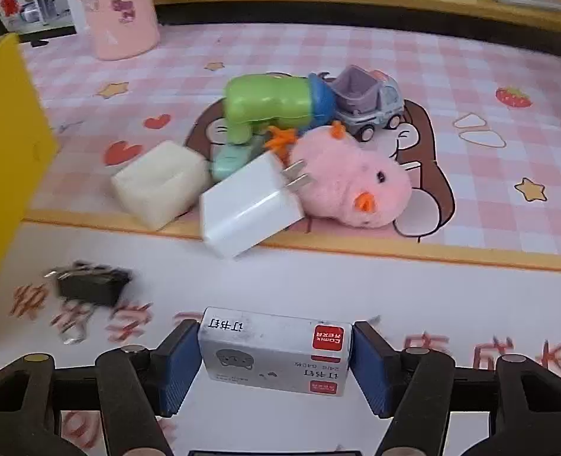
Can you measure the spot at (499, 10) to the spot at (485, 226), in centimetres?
36.2 cm

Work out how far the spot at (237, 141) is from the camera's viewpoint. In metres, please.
0.300 m

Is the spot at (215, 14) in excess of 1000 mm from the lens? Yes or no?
No

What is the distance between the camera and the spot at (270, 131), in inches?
12.2 in

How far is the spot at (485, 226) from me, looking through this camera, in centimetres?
26.7 cm

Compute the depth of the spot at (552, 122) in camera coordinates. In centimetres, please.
34.8 cm

